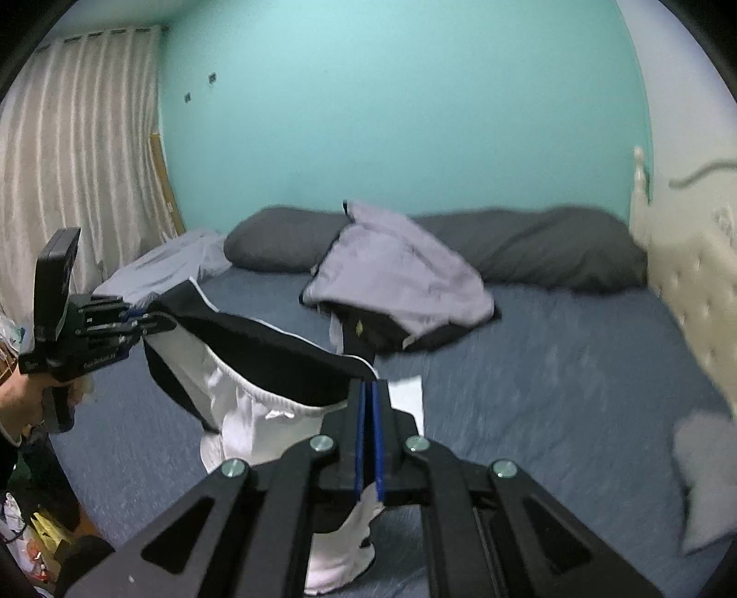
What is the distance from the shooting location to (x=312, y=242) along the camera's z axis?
1.098m

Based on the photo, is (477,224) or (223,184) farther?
(223,184)

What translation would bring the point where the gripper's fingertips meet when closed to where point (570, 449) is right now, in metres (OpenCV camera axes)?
(0.368, 0.205, 0.246)

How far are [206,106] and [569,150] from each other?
1955 mm

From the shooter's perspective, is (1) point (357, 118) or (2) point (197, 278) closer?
(1) point (357, 118)

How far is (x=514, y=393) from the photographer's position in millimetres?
524

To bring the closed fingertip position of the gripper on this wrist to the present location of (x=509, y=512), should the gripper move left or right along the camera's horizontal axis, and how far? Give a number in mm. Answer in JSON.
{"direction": "right", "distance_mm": 32}

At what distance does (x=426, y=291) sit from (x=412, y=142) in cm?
71.8

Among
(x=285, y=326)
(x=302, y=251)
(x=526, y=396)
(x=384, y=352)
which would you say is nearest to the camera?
(x=526, y=396)

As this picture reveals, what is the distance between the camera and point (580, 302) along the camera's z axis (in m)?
0.742

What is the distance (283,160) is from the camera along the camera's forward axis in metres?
1.250

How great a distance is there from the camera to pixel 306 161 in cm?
121.6

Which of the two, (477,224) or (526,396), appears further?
(477,224)

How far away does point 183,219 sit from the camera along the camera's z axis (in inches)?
67.29

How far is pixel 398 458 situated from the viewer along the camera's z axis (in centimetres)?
7.2

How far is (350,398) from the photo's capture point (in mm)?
103

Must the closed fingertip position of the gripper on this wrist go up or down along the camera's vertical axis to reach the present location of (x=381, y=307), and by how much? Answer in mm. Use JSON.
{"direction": "up", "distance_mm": 59}

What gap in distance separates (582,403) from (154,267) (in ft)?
5.899

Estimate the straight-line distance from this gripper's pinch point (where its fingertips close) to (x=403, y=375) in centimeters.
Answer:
50.4

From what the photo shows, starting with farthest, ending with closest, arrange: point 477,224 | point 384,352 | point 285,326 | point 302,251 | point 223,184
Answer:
1. point 223,184
2. point 302,251
3. point 477,224
4. point 285,326
5. point 384,352

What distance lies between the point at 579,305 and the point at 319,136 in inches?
50.59

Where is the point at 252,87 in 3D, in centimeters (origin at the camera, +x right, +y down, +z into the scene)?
(-61.6, -123.7, 105.5)

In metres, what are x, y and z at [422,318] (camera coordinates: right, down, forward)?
(0.137, 0.004, 0.697)

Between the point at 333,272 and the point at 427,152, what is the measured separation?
667 mm

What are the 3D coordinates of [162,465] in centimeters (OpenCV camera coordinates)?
(-42.2, 30.8, 41.1)

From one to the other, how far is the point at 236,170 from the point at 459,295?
1.418 meters

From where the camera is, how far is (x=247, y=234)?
117.6cm
